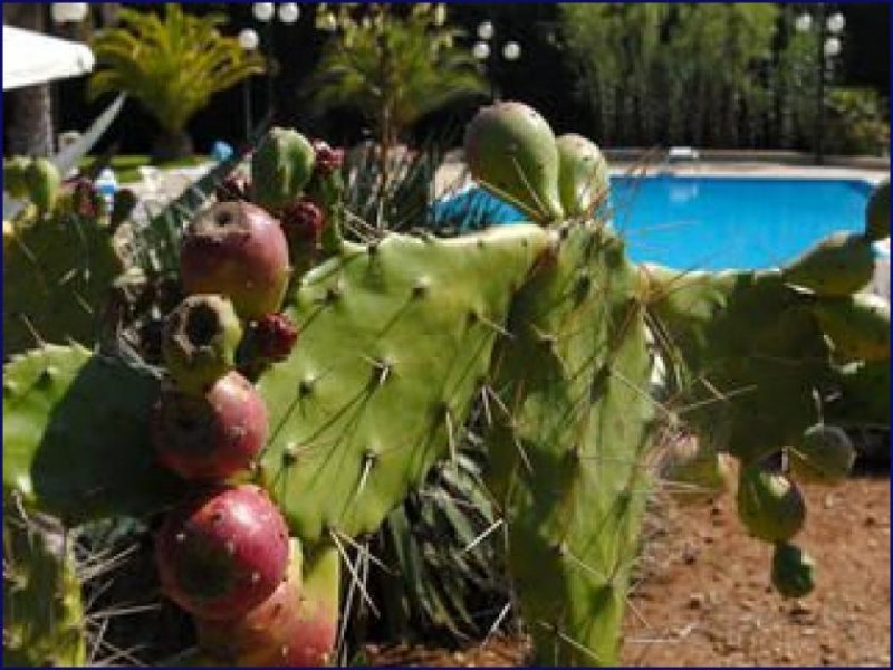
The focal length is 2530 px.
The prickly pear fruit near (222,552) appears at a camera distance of 40.8 inches.
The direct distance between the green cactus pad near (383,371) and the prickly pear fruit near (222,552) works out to 4.6 inches.
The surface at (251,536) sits 40.9 inches from the camera.
